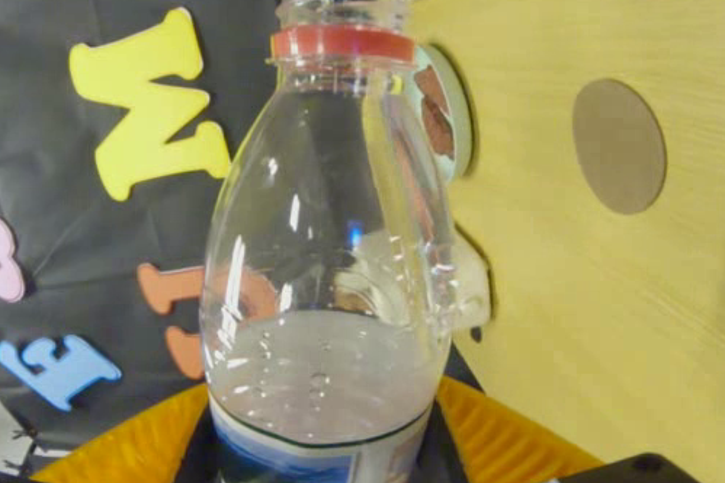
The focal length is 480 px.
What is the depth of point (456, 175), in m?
0.555
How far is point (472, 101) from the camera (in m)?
0.475
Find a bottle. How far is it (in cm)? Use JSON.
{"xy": [327, 287], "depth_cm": 9.7}
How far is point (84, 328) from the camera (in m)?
1.056
